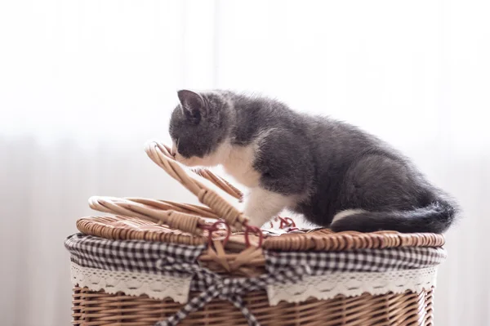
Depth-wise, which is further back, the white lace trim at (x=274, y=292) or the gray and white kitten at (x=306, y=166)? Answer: the gray and white kitten
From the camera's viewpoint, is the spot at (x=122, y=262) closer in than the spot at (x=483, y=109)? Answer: yes
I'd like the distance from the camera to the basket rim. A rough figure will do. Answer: 64 cm
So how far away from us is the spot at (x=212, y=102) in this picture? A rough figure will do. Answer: 87 cm
